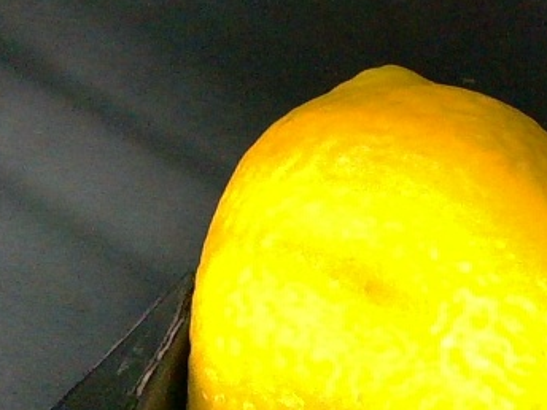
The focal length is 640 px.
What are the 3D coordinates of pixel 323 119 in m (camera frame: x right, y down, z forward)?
(0.006, -0.011, 0.079)

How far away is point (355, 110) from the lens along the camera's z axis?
0.256 feet

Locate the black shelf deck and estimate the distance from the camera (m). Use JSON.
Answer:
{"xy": [69, 3], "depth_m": 0.168}

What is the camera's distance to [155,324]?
0.081 metres

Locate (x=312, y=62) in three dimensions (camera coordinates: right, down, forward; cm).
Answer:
(1.0, -3.8, 16.5)

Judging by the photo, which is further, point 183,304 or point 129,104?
point 129,104

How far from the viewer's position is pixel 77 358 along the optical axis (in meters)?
0.142

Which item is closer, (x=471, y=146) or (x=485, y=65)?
(x=471, y=146)

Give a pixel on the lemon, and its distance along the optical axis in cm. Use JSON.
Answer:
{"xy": [406, 313], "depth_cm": 6.8}

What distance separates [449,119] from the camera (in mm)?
76

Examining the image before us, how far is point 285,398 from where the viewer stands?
6.9 centimetres

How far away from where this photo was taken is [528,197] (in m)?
0.072

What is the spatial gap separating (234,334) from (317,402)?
0.012 m

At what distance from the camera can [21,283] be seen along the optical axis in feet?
0.479

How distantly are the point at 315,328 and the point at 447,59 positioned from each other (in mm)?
117

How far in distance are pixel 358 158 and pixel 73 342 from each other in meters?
0.094

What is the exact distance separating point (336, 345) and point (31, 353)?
0.095 m

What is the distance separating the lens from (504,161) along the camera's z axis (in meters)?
0.074
